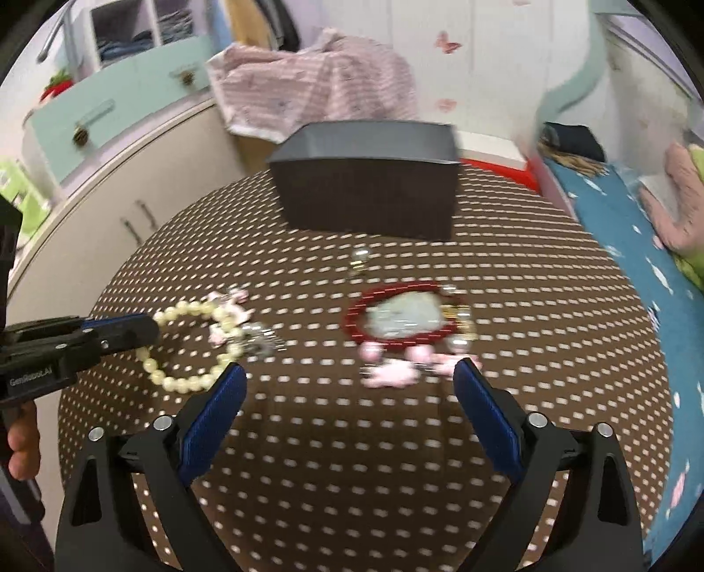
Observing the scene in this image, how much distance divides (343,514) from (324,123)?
30.6cm

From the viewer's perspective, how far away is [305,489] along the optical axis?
0.357ft

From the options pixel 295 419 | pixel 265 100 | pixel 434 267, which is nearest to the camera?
pixel 295 419

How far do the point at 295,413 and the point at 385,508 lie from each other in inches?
2.75

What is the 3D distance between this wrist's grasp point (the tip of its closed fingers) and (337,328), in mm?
41

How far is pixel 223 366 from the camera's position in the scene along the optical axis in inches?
6.13

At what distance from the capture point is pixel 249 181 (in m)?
0.31

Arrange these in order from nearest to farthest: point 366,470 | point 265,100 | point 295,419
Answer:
1. point 366,470
2. point 295,419
3. point 265,100

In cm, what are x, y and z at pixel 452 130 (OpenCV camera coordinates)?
(9.2, -14.3, 19.4)

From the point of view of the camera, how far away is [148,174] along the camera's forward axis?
557 mm

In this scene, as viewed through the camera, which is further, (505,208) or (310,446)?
(505,208)

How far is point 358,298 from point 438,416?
89mm

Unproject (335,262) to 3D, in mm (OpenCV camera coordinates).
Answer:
(-9, -23, 201)

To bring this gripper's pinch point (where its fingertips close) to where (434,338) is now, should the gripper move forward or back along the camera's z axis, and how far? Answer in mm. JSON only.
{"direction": "forward", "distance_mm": 21}

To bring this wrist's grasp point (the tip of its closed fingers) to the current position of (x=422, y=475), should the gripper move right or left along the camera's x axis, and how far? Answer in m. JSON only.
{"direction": "right", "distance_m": 0.036}

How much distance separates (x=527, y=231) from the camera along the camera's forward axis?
0.20 metres

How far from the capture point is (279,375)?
5.92 inches

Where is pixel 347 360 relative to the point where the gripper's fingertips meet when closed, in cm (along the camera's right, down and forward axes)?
(-0.1, 0.2, 2.3)

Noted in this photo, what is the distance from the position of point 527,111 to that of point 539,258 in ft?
4.63

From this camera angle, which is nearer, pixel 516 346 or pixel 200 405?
pixel 200 405

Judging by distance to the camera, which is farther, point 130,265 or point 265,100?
point 265,100

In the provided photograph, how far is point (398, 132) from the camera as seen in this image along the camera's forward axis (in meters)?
0.22

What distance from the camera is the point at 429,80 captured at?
102.0cm

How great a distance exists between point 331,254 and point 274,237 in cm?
6.0

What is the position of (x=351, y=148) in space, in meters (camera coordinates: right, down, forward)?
(0.004, -0.147, 0.250)

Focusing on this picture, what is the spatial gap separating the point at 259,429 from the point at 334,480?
4.9 centimetres

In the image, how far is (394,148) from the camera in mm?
239
